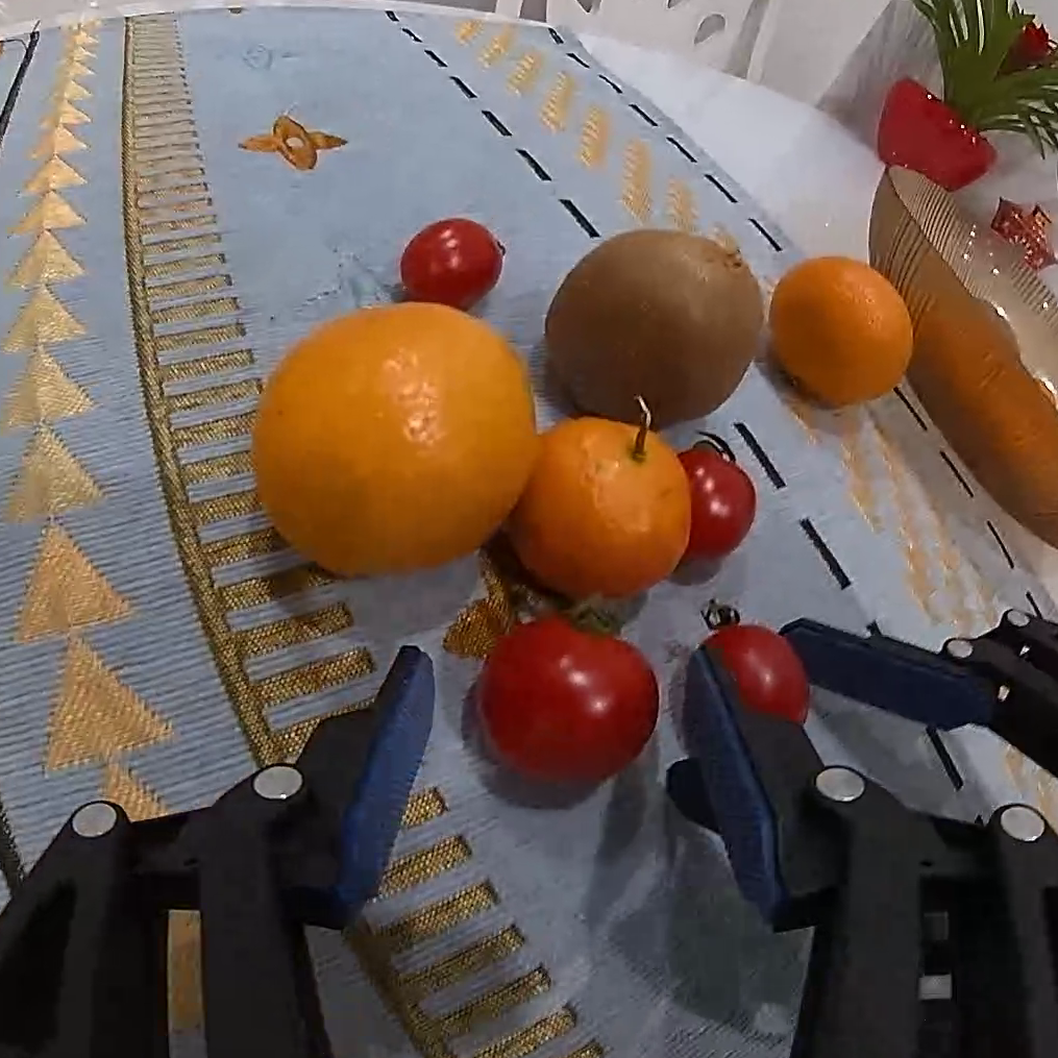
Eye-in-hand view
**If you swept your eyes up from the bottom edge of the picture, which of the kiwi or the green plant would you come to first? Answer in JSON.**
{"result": "the kiwi"}

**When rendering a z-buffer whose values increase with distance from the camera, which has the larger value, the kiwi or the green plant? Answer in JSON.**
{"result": "the green plant"}

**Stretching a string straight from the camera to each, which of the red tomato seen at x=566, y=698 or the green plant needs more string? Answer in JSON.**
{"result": "the green plant"}

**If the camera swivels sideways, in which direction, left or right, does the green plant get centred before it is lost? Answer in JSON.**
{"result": "right"}

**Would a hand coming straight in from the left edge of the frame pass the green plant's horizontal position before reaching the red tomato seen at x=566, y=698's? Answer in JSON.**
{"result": "no"}

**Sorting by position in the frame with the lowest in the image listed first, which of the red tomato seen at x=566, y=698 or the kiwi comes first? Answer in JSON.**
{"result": "the red tomato"}

